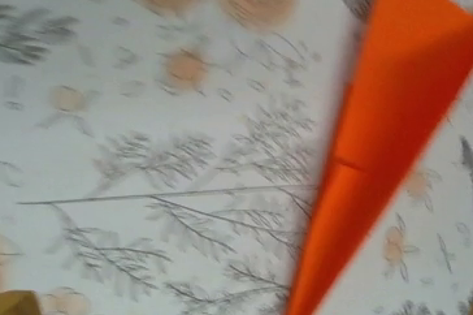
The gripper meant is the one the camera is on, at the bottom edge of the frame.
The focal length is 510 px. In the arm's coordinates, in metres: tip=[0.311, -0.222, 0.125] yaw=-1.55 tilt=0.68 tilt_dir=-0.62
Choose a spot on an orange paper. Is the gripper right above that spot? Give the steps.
Orange paper: pixel (424, 44)
Spot straight below the gripper: (124, 239)
Offset right in the picture ≈ 0.147 m
Offset up in the picture ≈ 0.086 m
Picture right, in the arm's axes = (cos(yaw), sin(yaw)) = (cos(-1.55), sin(-1.55)) = (0.021, -1.000)
Picture up, in the arm's axes = (-sin(yaw), cos(yaw)) = (1.000, 0.021)
Move = offset right × picture right + offset up × picture up = 0.147 × (0.021, -1.000) + 0.086 × (1.000, 0.021) = (0.089, -0.145) m
New position = tip + move = (0.311, -0.222) + (0.089, -0.145) = (0.400, -0.367) m
Distance to move = √(0.089² + (-0.145)²) = 0.170 m
Lined up (within 0.02 m)? 0.170 ≥ 0.02, so no
